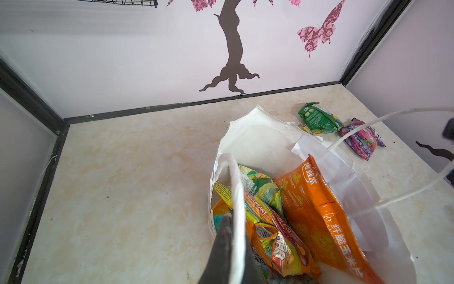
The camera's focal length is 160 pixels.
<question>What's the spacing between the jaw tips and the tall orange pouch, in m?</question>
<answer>My estimate: 0.165 meters.</answer>
